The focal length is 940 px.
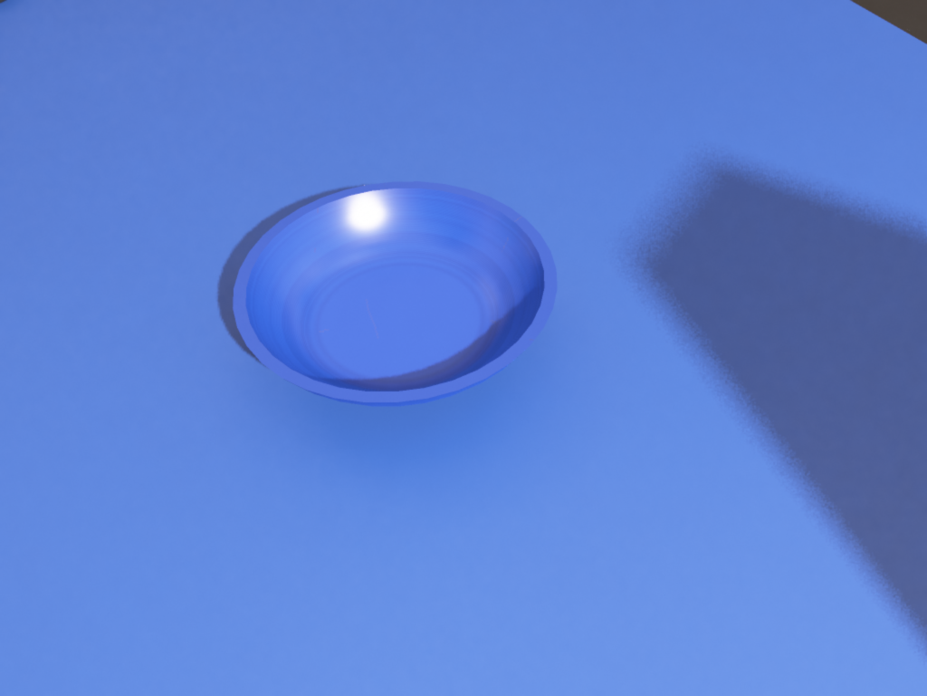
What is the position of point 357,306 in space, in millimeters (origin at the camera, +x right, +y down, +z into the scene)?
(-27, -10, 237)

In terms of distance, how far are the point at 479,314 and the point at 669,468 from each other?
0.200 feet

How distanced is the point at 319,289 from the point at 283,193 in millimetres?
50

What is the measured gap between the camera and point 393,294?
0.785ft

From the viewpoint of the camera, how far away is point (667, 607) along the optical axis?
0.182 meters

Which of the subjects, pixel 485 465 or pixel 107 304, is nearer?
pixel 485 465

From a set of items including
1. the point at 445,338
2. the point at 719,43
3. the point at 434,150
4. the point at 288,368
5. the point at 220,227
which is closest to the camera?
the point at 288,368

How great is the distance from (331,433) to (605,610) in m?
0.073

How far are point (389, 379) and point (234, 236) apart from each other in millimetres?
76

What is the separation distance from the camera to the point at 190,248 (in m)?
0.261

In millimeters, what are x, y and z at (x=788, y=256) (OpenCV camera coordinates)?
(87, -25, 250)

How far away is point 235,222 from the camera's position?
26.8 centimetres

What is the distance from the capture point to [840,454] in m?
0.205

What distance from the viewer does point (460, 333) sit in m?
0.229

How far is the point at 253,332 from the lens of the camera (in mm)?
212

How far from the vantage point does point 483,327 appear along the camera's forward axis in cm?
23.0

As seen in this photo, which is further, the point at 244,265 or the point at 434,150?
the point at 434,150
